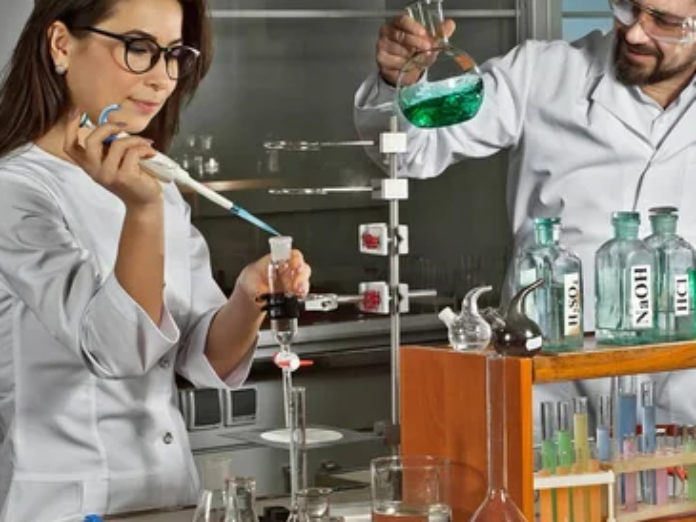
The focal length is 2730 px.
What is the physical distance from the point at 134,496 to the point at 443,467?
77cm

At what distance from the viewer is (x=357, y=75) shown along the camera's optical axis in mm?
6486

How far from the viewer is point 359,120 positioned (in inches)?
199

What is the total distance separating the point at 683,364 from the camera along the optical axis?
3.35 m

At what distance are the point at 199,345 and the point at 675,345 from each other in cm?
89

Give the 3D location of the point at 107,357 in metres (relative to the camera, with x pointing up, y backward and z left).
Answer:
(-0.12, -3.50, 0.31)

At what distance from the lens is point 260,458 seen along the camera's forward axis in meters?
6.15

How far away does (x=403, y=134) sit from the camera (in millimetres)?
4711

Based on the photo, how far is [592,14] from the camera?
687 centimetres

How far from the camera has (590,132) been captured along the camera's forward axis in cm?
522

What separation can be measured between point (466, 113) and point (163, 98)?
441mm

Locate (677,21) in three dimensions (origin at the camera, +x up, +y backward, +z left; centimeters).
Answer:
(42, -478, -58)

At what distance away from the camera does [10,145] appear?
3.85 meters

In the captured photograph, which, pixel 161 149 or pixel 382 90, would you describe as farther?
pixel 382 90

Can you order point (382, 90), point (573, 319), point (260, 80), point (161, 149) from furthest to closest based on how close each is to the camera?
point (260, 80) → point (382, 90) → point (161, 149) → point (573, 319)

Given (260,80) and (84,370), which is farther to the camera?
(260,80)

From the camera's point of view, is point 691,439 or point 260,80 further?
point 260,80

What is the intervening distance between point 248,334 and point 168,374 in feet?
0.45

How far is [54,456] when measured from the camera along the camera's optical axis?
380cm

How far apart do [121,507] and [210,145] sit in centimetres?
244

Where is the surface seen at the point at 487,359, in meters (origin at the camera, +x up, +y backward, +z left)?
(-0.12, -3.20, -0.16)

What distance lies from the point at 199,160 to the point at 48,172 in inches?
92.2

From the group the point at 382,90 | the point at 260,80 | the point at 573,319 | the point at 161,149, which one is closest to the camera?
the point at 573,319
